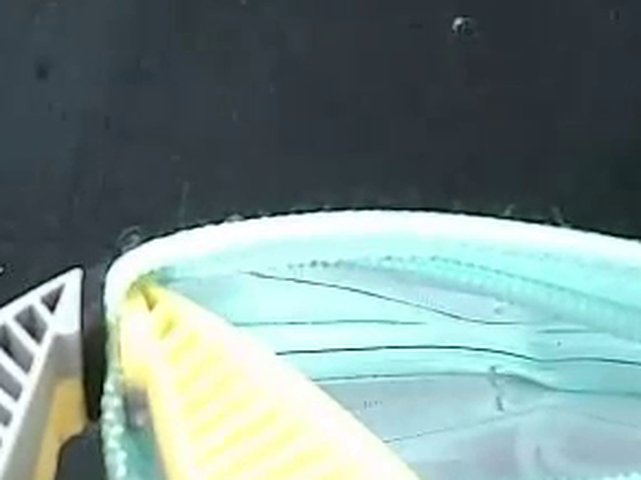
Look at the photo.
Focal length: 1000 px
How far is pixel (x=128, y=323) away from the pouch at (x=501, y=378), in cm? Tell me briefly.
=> Just about 6.7 centimeters.
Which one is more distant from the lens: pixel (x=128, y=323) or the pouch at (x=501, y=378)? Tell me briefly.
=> The pouch at (x=501, y=378) is further away.
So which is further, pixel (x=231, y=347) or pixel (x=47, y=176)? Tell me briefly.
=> Looks like pixel (x=47, y=176).
